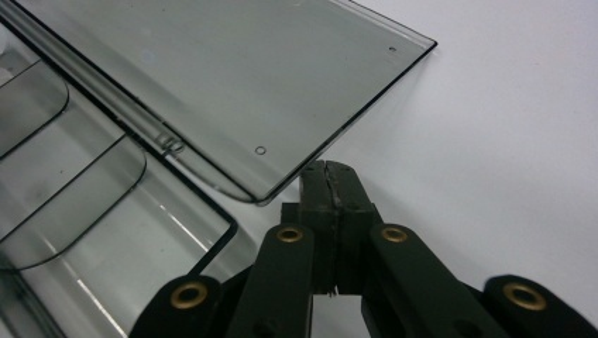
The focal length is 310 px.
Depth-wise, which is further back, the spot at pixel 405,65 or the spot at pixel 519,164?
the spot at pixel 405,65
Depth estimate for the spot at pixel 411,93, please.
14.0 cm
Range to the spot at pixel 563,102?
13.5 cm
In three-dimensional space, how far apart are the spot at pixel 516,28 and the spot at pixel 519,164?
7.5 cm
What is the distance between the camera and the spot at pixel 516,28?
15.1 cm
Range to the spot at pixel 422,88?
14.1 cm
The spot at pixel 364,124 is how far from the camera?
13.4 cm
Please compute the straight-line distance between the spot at pixel 563,102 and the spot at pixel 422,88.
6.1 cm
